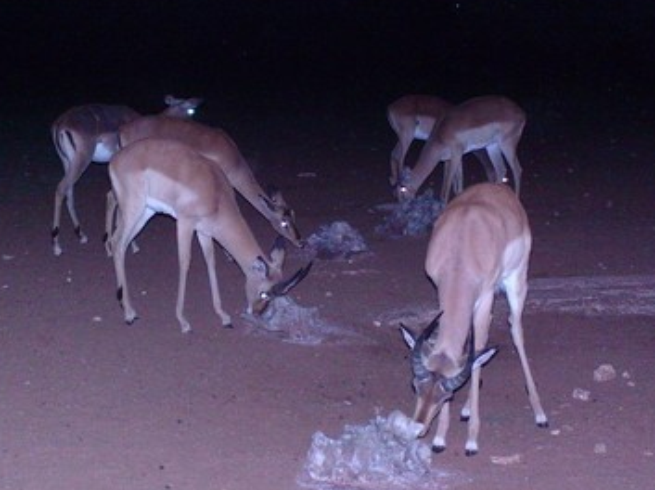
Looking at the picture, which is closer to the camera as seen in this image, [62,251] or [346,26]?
[62,251]

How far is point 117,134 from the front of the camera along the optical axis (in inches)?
531

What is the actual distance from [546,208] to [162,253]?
438 centimetres

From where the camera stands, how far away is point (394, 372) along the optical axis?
9.21 metres

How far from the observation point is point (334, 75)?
2840 centimetres

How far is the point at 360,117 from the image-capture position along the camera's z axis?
72.8 feet

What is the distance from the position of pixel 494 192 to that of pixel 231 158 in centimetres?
442

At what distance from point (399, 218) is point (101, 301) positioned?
377 cm

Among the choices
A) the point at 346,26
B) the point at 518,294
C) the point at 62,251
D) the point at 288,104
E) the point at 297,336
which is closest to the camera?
the point at 518,294

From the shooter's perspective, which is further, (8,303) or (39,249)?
(39,249)

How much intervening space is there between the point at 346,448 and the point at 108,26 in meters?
29.8

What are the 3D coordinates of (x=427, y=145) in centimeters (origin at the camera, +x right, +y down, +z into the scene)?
(115, -114, 1558)

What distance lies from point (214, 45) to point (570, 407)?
85.6 feet

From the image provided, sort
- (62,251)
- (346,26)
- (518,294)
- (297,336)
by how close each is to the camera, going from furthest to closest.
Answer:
(346,26), (62,251), (297,336), (518,294)

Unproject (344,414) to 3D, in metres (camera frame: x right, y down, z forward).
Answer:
(0.10, 1.04, 8.32)

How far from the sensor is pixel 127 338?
9.92 meters

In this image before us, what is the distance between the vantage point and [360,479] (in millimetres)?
7134

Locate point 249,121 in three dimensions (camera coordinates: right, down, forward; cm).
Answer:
(-125, -198, 2178)

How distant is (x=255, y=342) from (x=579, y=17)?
27.4m

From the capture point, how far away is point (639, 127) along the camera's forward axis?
20.8 meters

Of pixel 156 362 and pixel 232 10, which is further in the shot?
pixel 232 10

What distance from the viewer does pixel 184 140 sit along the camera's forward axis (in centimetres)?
1272

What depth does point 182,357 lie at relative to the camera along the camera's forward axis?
9.52 meters
